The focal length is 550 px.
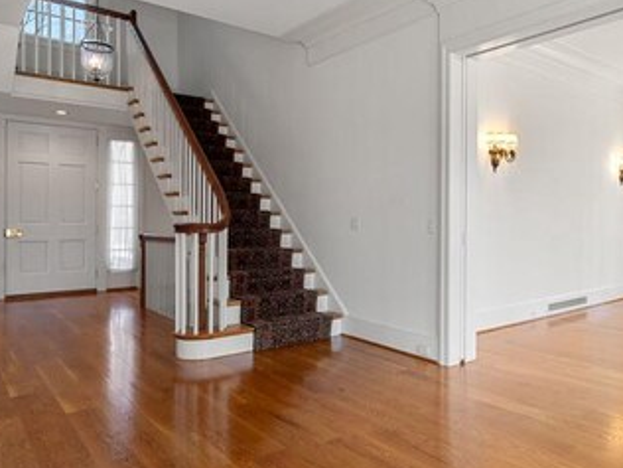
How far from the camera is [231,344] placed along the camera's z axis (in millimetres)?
4884

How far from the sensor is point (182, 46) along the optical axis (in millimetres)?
9497

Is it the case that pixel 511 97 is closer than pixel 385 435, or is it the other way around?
pixel 385 435

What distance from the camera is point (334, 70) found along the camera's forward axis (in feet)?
17.7

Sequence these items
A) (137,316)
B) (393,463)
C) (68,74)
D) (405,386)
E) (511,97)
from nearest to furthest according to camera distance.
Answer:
(393,463)
(405,386)
(511,97)
(137,316)
(68,74)

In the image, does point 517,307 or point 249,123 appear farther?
point 249,123

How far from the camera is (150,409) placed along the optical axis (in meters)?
3.60

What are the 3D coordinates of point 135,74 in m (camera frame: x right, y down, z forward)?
(-2.16, -2.06, 7.47)

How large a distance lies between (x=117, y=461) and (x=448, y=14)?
355cm

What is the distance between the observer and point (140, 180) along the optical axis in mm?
9059

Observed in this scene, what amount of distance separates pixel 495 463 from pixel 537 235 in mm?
3818

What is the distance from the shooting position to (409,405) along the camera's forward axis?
342 cm

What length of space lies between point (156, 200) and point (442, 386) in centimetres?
548

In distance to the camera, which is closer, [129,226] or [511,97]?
[511,97]

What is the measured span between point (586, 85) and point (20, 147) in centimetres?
760

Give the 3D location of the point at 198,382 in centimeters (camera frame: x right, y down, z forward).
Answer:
(-74, 103, 414)

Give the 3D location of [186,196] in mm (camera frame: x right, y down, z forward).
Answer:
(-1196, -393, 5875)

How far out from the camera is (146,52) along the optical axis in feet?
23.1

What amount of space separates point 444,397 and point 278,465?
128cm

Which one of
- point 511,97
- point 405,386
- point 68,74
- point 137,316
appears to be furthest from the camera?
point 68,74

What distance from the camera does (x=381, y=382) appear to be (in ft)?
12.9

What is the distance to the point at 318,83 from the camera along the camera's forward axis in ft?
18.7

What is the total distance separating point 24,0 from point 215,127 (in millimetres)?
2942
